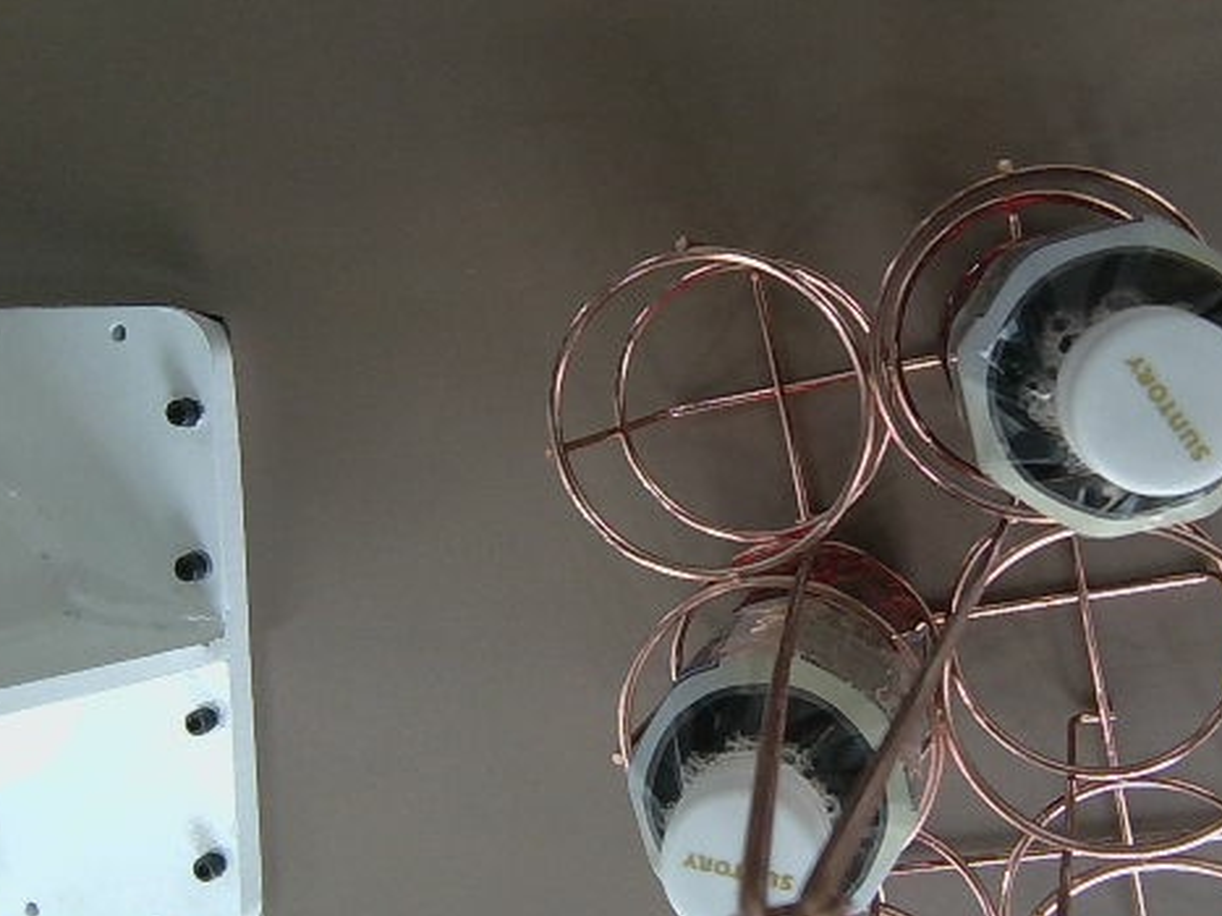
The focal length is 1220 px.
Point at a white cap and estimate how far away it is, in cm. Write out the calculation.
Location: (1157, 391)
Opposite edges: (1159, 307), (1159, 495)
Size in pixels = 495 - 307 = 188 px
True size ≈ 3.0 cm
Distance from the camera = focal length · true size / size in pixels = 1220 · 3.0 / 188 = 19.5 cm
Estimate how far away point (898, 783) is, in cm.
25.5
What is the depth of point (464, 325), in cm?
45.0
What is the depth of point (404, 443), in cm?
46.0
